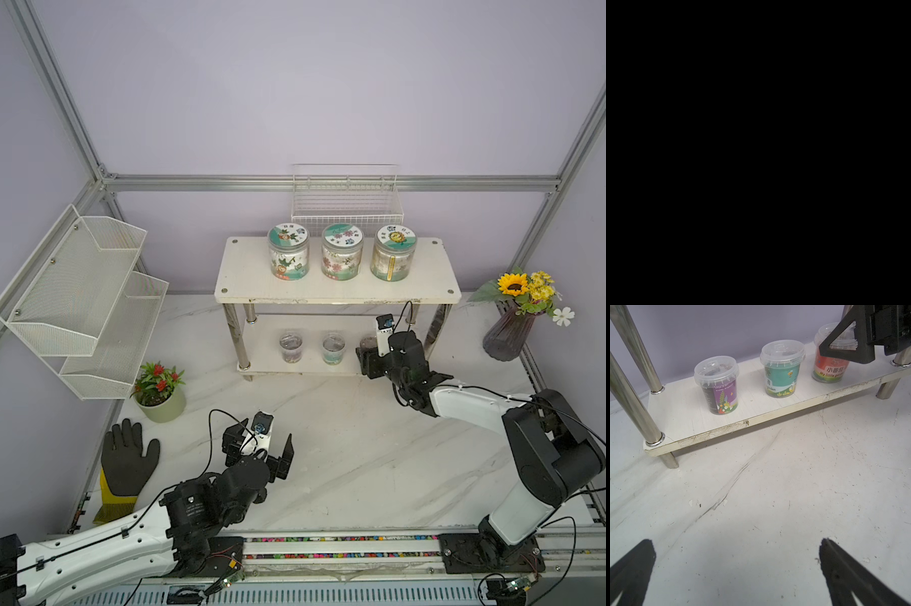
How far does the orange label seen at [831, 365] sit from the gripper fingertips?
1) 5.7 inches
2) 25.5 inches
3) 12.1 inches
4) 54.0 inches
3
